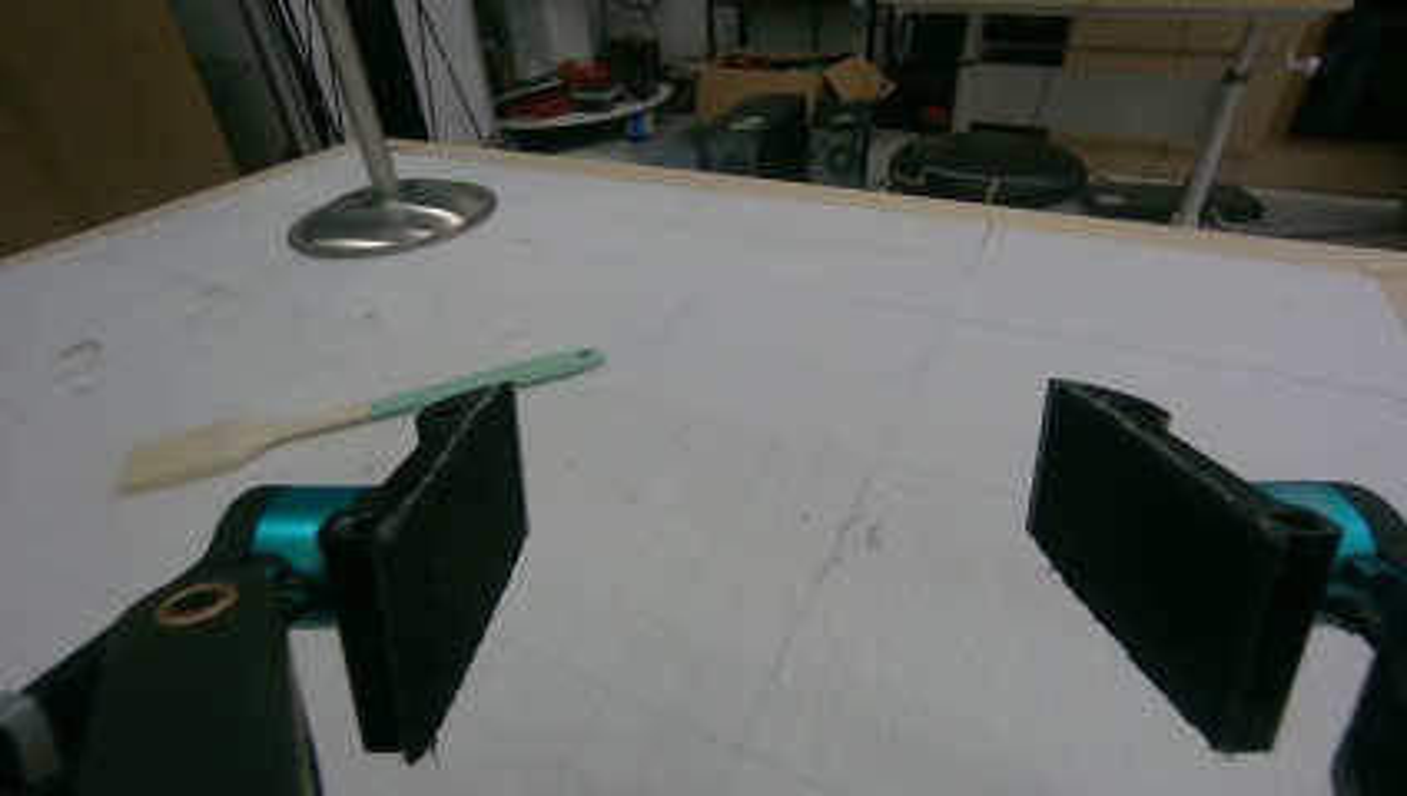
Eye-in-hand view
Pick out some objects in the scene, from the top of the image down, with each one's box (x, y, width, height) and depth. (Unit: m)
1. round metal stand: [289, 0, 209, 259]; 0.509 m
2. cardboard box: [0, 0, 239, 259]; 1.549 m
3. cardboard box: [697, 50, 196, 73]; 2.876 m
4. black computer case: [697, 93, 113, 89]; 1.788 m
5. black round stool: [889, 133, 196, 76]; 1.179 m
6. green handled brush: [116, 348, 488, 146]; 0.308 m

